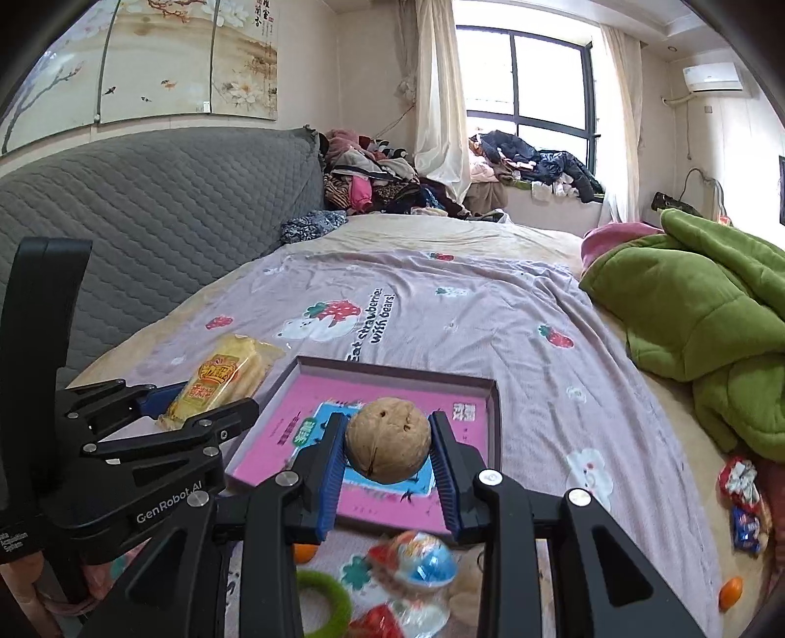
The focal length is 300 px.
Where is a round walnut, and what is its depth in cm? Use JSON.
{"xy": [388, 437], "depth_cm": 10.2}
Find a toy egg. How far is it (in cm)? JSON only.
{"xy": [415, 559], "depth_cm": 19.0}
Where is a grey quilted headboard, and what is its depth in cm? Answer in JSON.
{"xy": [178, 207], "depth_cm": 70.2}
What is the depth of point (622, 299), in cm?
52.9
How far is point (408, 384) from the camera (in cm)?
42.4
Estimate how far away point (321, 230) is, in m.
1.251
